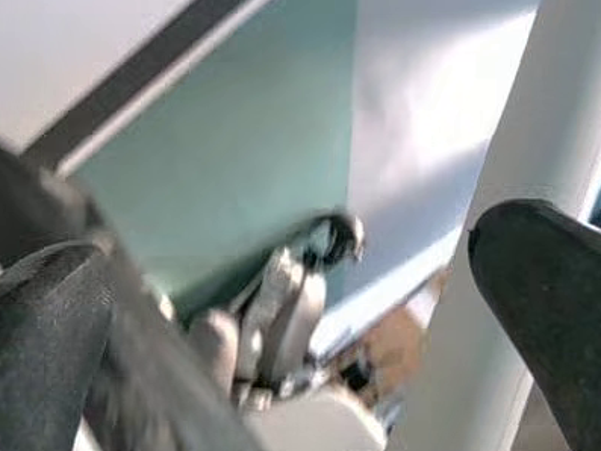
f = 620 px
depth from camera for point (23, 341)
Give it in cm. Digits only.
6.9
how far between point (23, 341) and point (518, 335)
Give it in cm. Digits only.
6.9
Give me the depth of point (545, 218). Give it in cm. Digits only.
9.0
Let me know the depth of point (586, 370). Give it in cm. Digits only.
8.0
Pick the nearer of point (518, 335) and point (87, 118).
point (518, 335)
